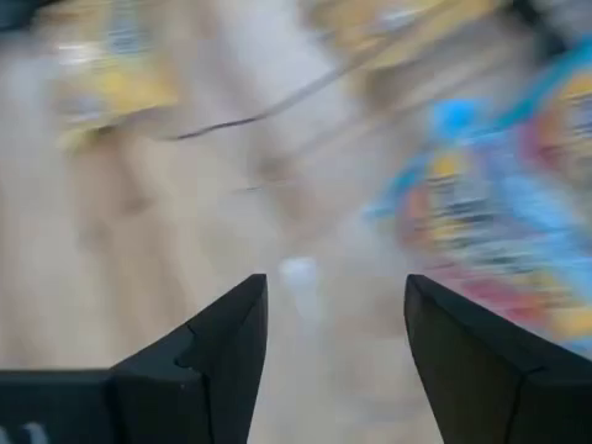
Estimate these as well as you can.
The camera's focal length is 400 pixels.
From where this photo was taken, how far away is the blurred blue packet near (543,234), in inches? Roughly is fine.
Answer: 7
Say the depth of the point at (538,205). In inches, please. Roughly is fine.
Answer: 8
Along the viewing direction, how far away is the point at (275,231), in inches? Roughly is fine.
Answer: 13
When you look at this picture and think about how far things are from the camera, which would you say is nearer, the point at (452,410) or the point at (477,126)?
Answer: point at (452,410)
